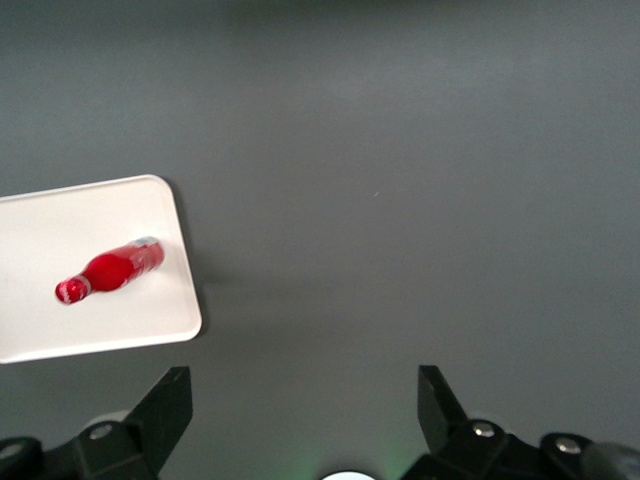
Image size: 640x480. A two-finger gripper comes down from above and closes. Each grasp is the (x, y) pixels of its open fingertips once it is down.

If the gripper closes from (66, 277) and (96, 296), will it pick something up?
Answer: Yes

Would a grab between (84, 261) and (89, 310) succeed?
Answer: Yes

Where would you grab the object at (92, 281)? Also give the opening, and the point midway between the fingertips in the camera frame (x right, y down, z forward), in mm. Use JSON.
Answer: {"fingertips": [[70, 256], [105, 308]], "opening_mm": 72, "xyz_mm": [-280, 50, 451]}

